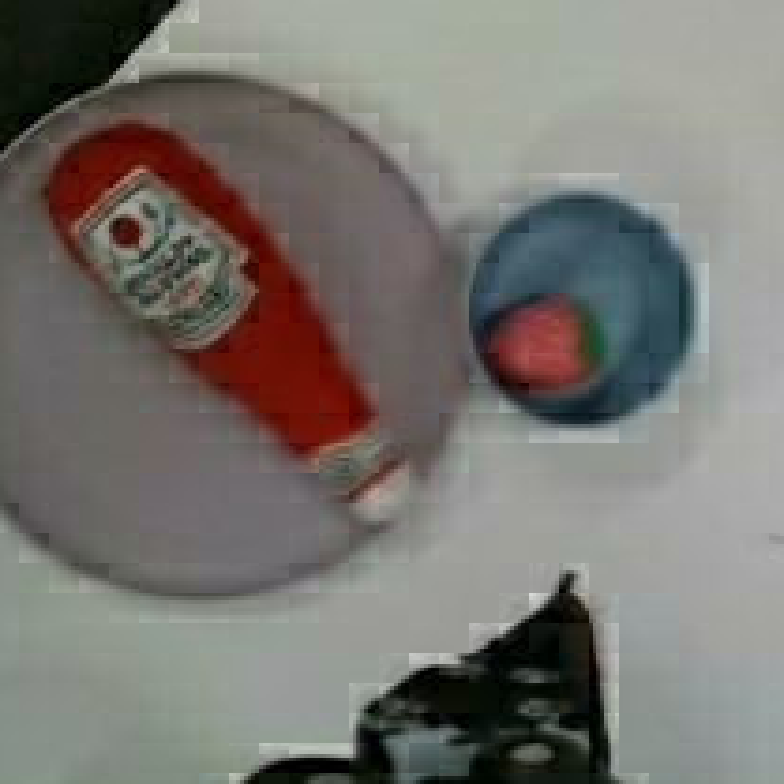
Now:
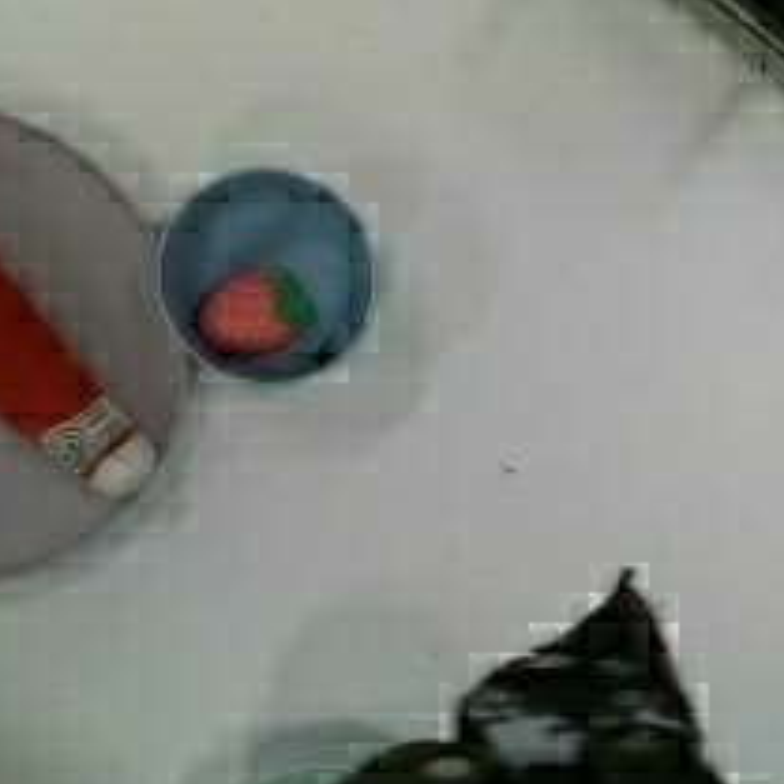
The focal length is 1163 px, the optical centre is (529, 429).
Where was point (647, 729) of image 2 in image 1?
on the gripper
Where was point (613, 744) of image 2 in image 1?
on the gripper
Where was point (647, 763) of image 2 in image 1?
on the gripper
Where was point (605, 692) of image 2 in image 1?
on the gripper
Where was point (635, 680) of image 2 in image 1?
on the gripper
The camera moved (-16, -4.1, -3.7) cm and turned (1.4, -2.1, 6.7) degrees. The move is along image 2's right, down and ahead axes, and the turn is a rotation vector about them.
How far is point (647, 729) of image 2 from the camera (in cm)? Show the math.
In image 1: it moves with the camera, so can't triangulate
Estimated depth ~ 11.7 cm
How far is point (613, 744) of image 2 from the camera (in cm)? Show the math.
In image 1: it moves with the camera, so can't triangulate
Estimated depth ~ 11.3 cm
